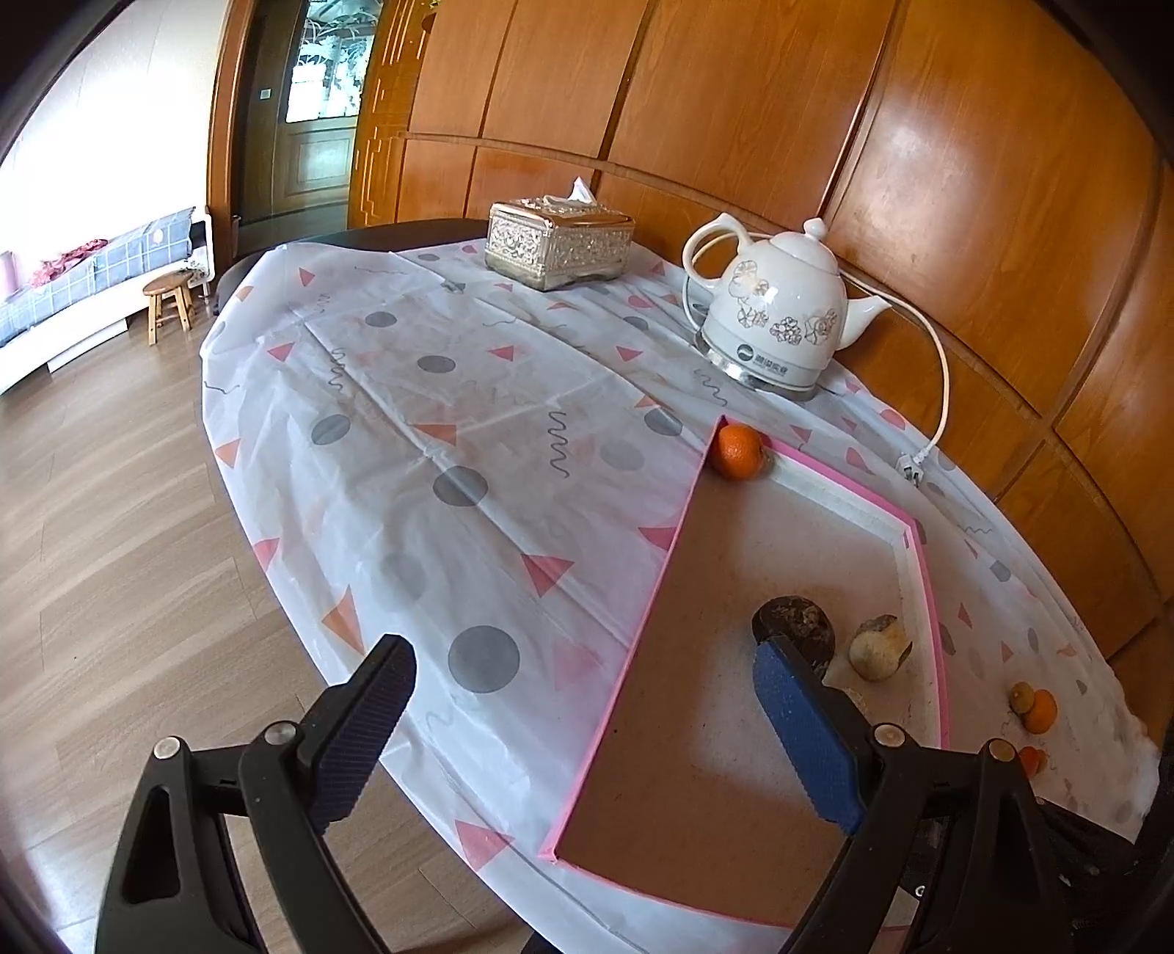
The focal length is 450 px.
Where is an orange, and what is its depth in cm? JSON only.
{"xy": [739, 459], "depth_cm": 28.1}
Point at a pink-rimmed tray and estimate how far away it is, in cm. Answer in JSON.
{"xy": [690, 809], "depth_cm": 14.7}
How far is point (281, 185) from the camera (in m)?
2.248
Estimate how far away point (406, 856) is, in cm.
47.8
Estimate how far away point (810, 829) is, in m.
0.145
